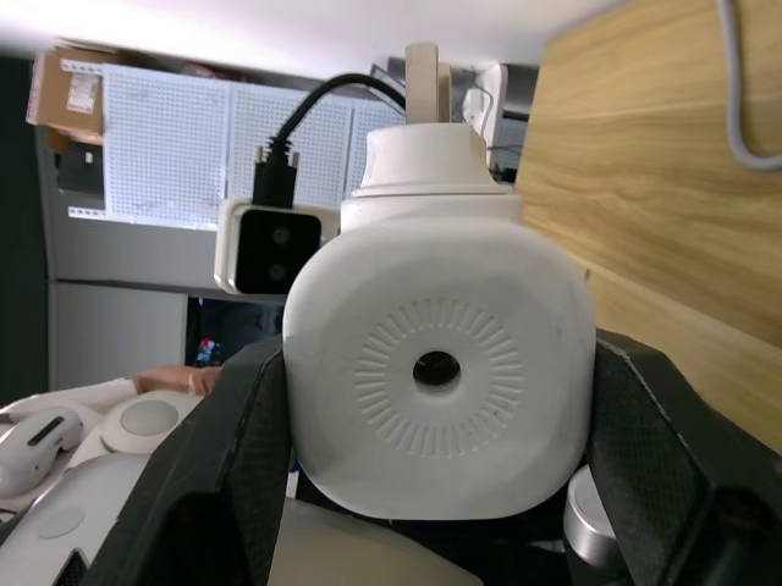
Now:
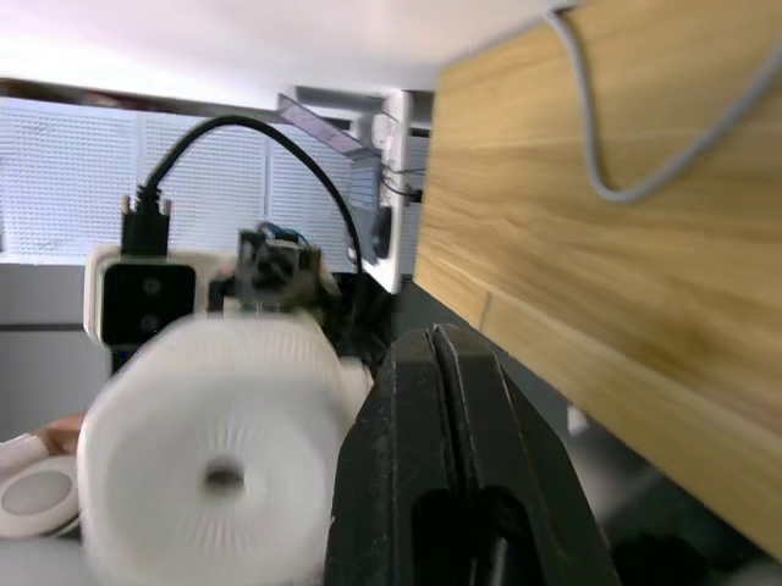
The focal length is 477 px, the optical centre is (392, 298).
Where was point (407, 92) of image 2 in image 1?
[505, 66]
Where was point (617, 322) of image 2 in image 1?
[751, 302]
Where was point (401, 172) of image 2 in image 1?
[492, 149]
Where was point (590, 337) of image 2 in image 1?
[713, 318]
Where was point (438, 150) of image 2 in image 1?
[539, 123]
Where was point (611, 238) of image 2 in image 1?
[752, 210]
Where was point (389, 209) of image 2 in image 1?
hidden
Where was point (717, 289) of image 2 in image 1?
out of view
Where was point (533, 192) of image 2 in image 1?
[653, 163]
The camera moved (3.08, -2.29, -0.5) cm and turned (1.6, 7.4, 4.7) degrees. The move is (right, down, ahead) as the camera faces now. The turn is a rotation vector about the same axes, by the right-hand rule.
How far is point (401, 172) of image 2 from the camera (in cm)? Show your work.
Same point in image 1: (492, 149)
Lens distortion: small
Corrected for the turn = (492, 149) rotated by (-1.6, -7.4, -4.7) degrees = (417, 161)
Parallax in x = 417 - 401 = 16 px
Pixels from centre = 417 - 392 = 25 px
Depth = (focal length × move right - pixels from centre × move ahead) / parallax = (477 × 3.08 - 25 × (-0.5)) / 16 = (1469.16 - (-12.5)) / 16 = 1481.66 / 16 = 92.6 cm
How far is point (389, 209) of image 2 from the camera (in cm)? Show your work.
Same point in image 1: hidden, so can't triangulate
Depth ≈ 95.8 cm
